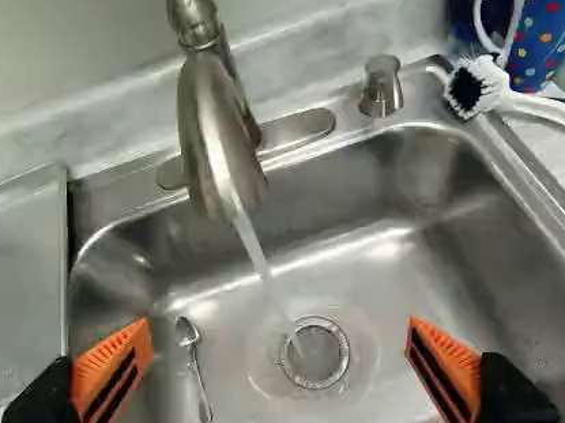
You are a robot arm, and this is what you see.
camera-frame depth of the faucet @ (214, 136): 20.1 centimeters
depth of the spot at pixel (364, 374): 48.1 centimeters
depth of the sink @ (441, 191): 48.0 centimeters
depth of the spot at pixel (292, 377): 49.4 centimeters
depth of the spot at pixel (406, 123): 44.9 centimeters
